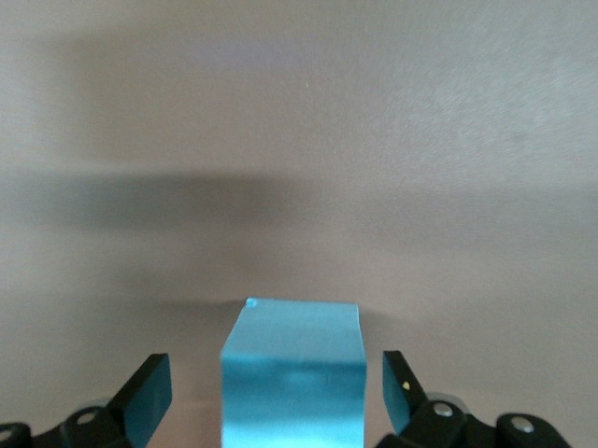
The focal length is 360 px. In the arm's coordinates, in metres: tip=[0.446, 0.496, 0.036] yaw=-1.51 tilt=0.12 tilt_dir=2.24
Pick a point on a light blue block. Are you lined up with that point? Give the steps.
Light blue block: pixel (291, 373)
Where the gripper would land: (277, 356)
Offset right in the image ≈ 0.009 m
Offset up in the image ≈ 0.005 m (measured parallel to the ground, though from here the point appears below the landing spot)
Image right, in the arm's axes = (cos(yaw), sin(yaw)) = (cos(-1.51), sin(-1.51)) = (0.061, -0.998)
Image up, in the arm's axes = (-sin(yaw), cos(yaw)) = (0.998, 0.061)
Move = offset right × image right + offset up × image up = 0.009 × (0.061, -0.998) + 0.005 × (0.998, 0.061) = (0.006, -0.009) m
Goal = tip + move = (0.446, 0.496) + (0.006, -0.009) = (0.452, 0.487) m
Distance to move = √(0.006² + (-0.009)²) = 0.011 m
Lined up (within 0.02 m)? 0.011 < 0.02, so yes
